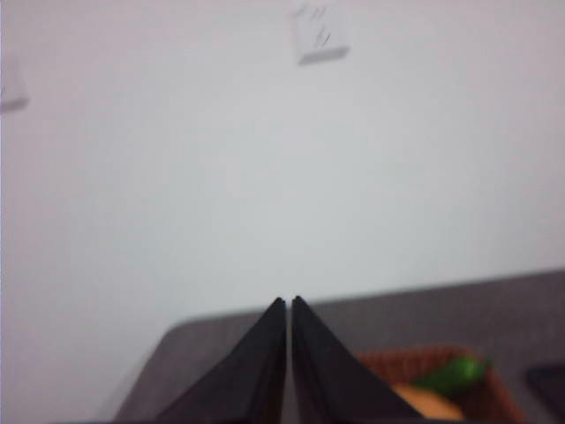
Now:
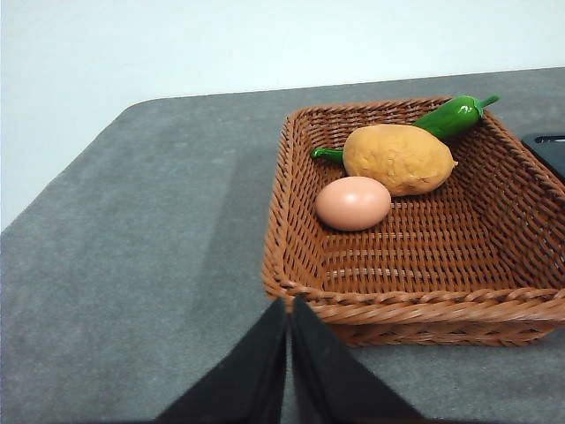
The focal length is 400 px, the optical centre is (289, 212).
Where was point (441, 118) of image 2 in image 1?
[450, 378]
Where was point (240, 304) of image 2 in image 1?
out of view
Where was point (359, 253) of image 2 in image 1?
out of view
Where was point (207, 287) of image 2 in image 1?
out of view
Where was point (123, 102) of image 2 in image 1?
[162, 327]
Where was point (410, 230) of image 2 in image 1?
out of view
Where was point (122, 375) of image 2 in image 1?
out of view
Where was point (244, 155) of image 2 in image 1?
hidden
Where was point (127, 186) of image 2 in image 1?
out of view
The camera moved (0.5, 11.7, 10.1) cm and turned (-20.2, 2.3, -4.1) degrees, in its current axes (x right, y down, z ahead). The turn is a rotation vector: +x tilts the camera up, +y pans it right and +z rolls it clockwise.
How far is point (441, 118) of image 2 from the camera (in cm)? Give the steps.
Same point in image 1: (450, 378)
Lens distortion: small
Corrected for the turn = (450, 378) rotated by (20.2, -2.3, 4.1) degrees = (413, 237)
Disparity in y = 237 - 118 = 119 px
Pixels from centre = 237 - 212 = 25 px
Depth = (focal length · move down - pixels from centre · move ahead) / disparity = (400 · 11.7 - 25 · 10.1) / 119 = (4680 - 252.5) / 119 = 4427.5 / 119 = 37.2 cm
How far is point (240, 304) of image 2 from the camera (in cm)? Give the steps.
Same point in image 1: out of view, so can't triangulate
Depth by eye ≈ 28.3 cm
